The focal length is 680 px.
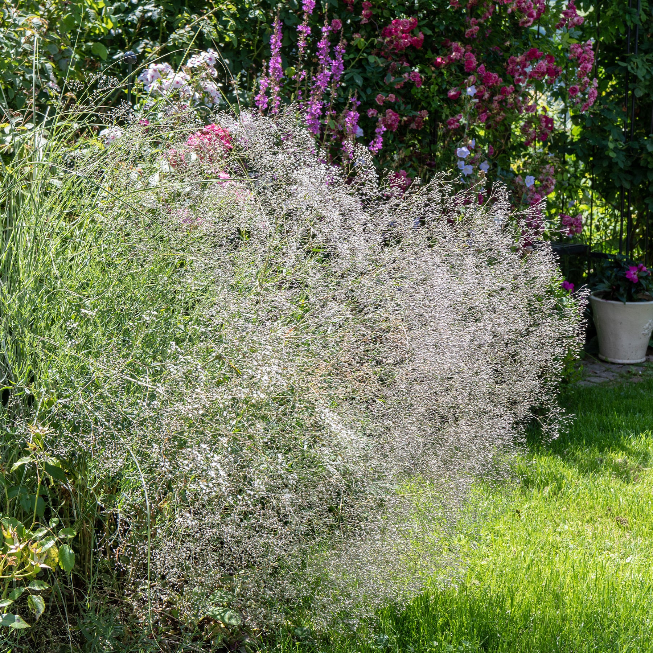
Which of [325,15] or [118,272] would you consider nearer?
[118,272]

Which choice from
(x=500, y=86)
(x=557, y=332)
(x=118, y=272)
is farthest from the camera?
(x=500, y=86)

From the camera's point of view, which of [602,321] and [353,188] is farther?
[602,321]

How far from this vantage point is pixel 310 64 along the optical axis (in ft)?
14.3

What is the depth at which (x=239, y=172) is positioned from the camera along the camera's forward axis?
2.88m

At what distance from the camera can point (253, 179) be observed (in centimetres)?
217

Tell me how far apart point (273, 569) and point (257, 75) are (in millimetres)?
3208

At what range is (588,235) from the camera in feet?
20.7

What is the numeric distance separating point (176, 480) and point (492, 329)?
58.0 inches

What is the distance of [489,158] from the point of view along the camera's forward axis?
467 cm

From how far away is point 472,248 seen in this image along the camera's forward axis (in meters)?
2.96

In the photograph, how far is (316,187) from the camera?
2.43m

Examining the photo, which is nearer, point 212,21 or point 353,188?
point 353,188

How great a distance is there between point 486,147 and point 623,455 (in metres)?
2.43

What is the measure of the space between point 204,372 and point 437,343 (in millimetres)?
946

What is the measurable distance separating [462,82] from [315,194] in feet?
8.13

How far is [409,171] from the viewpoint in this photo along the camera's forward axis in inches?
167

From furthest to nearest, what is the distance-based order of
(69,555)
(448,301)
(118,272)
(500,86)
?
1. (500,86)
2. (448,301)
3. (118,272)
4. (69,555)

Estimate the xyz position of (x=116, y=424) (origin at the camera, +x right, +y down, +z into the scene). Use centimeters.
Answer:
(-51, 24, 167)

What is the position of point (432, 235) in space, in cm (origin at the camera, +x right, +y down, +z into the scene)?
(45, -38, 288)

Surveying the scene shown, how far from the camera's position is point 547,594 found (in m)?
2.13

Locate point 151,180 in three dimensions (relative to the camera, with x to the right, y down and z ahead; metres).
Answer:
(-0.55, -0.45, 2.13)

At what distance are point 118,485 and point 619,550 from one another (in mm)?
1787
